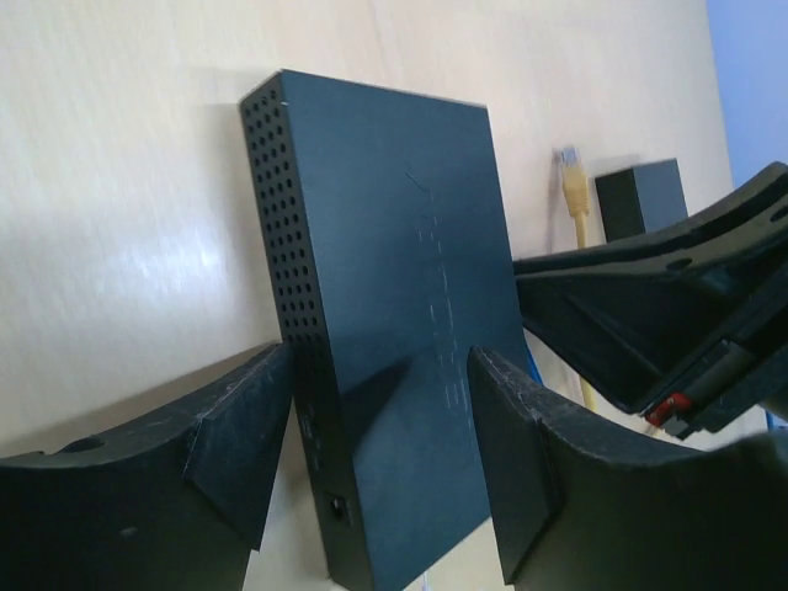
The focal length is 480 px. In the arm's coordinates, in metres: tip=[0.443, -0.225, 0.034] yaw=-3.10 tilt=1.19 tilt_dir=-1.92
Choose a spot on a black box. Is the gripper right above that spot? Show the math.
Black box: at (378, 191)
Where the gripper would land: (378, 354)
Gap right in the image ≈ -0.007 m
Gap up in the image ≈ 0.049 m
Image right, in the arm's axes = (cos(yaw), sin(yaw)) = (cos(-3.10), sin(-3.10)) = (-0.999, -0.042)
Image up, in the arm's axes = (-sin(yaw), cos(yaw)) = (0.042, -0.999)
Move = gap right × image right + gap up × image up = -0.007 × (-0.999, -0.042) + 0.049 × (0.042, -0.999) = (0.009, -0.049) m
Target = tip + move = (0.443, -0.225) + (0.009, -0.049) = (0.452, -0.274) m
Length of the move = √(0.009² + (-0.049)²) = 0.050 m
Lined up (within 0.02 m)? 0.050 ≥ 0.02, so no
